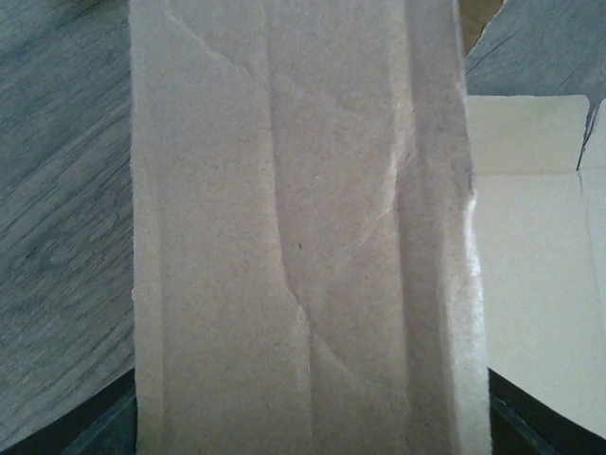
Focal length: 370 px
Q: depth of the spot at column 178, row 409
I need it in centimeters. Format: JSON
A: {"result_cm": 6.5}
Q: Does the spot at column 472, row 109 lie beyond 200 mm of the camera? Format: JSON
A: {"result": true}
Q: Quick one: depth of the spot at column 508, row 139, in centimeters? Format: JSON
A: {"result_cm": 29.1}
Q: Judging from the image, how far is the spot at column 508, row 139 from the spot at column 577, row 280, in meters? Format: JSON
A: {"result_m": 0.123}
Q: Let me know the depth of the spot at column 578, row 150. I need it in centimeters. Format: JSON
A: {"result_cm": 30.2}
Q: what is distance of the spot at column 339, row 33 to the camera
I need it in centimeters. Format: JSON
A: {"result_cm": 7.1}
